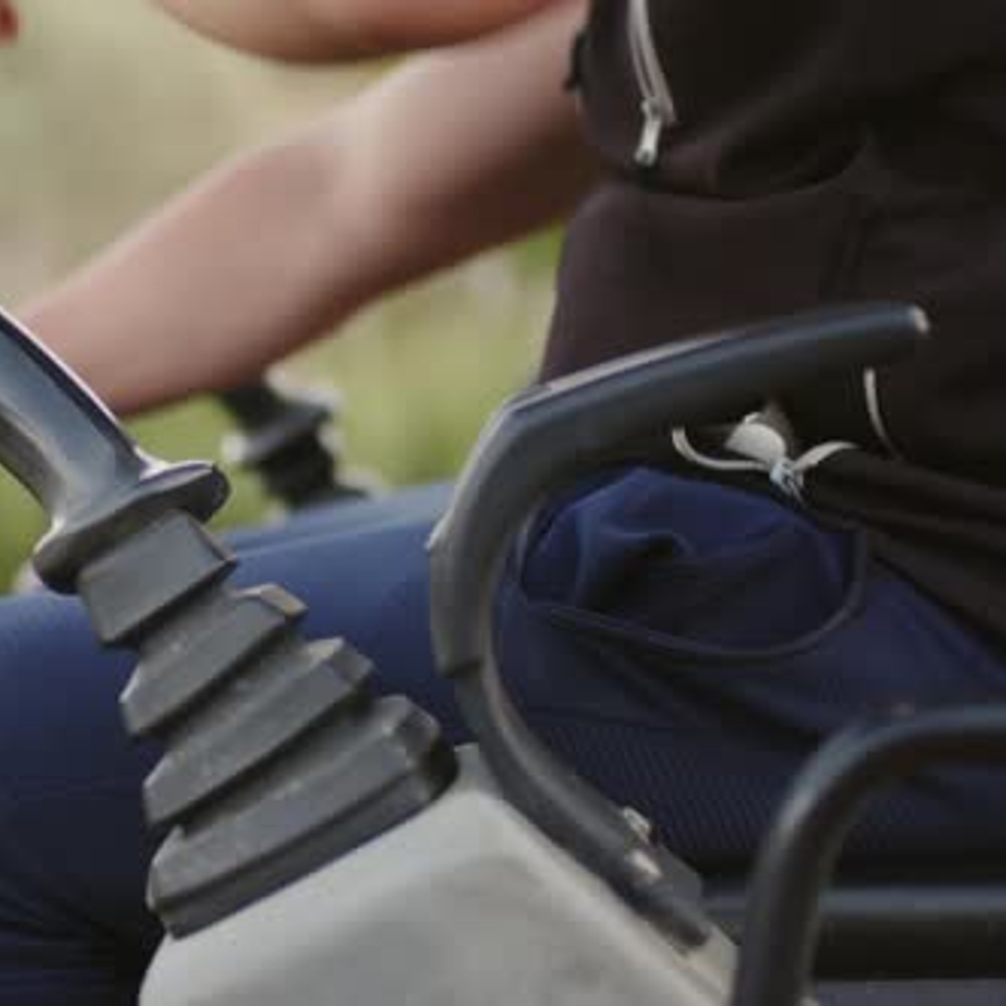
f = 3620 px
(1) Please work out how wide the curved metal bar at (565,456) is.
A) 1078 mm B) 560 mm C) 151 mm D) 290 mm
Solution: C
(2) How far does the curved metal bar at (565,456) sit from the black rubber lever grip at (7,404)?
A) 47 mm B) 90 mm C) 24 mm D) 174 mm
Solution: D
(3) Find the distance between the black rubber lever grip at (7,404) and the camera.
A) 1132 mm B) 267 mm C) 550 mm D) 2333 mm
Solution: A
